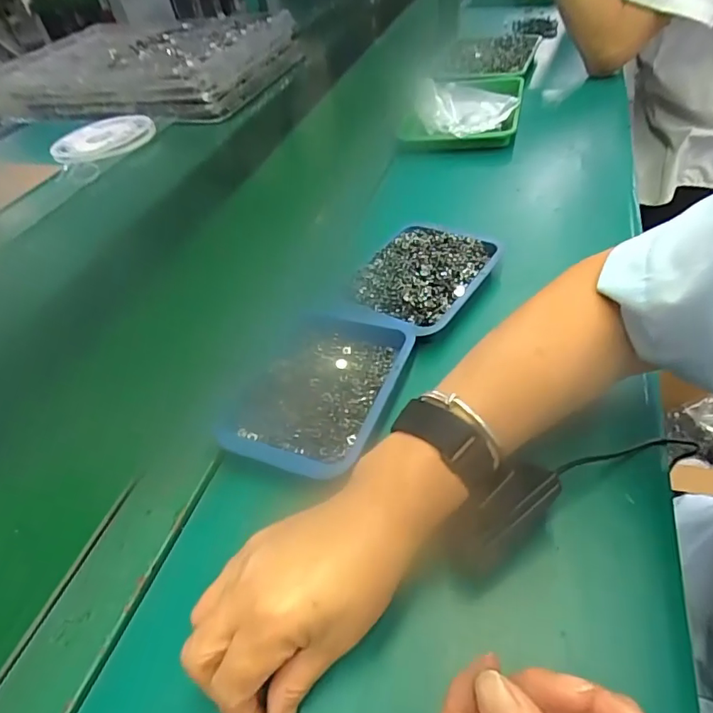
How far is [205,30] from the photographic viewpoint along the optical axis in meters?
1.098

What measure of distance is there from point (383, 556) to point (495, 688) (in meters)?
0.071

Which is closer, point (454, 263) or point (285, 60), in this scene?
point (454, 263)

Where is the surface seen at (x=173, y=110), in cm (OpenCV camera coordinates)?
(-33.8, -45.4, 91.4)

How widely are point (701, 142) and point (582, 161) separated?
38.1 centimetres

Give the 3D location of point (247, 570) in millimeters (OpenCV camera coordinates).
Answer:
(-54, 106, 245)

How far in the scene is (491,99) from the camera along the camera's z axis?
750 mm

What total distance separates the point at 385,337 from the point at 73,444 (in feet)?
2.284

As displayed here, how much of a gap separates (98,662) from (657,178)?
44.42 inches

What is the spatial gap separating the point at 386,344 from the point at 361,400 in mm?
66

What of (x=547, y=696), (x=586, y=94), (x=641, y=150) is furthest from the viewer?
(x=641, y=150)

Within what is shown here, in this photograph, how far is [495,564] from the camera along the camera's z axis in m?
0.301

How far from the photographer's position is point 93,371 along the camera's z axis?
86.4cm

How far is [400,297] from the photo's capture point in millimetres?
438

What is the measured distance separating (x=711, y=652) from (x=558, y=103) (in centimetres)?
72.5

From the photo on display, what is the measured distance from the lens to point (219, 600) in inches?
9.56

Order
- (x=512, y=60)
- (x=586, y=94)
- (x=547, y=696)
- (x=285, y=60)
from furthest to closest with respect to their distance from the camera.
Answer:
(x=285, y=60) > (x=512, y=60) > (x=586, y=94) > (x=547, y=696)

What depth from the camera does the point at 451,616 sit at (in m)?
0.290

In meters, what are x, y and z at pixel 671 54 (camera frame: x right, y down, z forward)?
(0.531, -0.510, 0.834)

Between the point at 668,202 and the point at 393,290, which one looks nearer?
the point at 393,290

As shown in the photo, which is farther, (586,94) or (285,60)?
(285,60)

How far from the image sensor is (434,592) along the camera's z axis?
297 mm

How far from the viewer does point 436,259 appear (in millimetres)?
461
